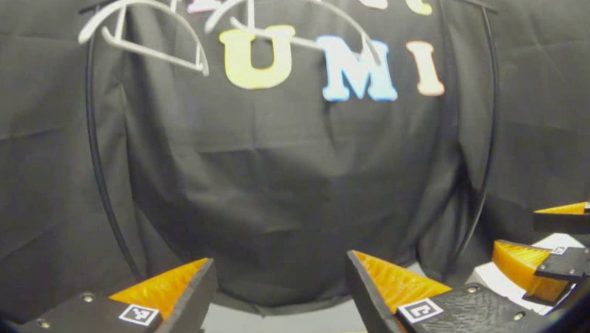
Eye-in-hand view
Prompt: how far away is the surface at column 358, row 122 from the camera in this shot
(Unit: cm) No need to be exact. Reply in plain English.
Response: It's roughly 98 centimetres from the lens.

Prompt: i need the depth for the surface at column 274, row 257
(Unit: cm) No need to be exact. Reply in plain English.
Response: 107 centimetres.

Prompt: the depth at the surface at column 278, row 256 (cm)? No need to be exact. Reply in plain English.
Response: About 107 centimetres from the camera.

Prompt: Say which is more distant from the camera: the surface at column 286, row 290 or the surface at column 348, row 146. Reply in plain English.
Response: Farther: the surface at column 286, row 290

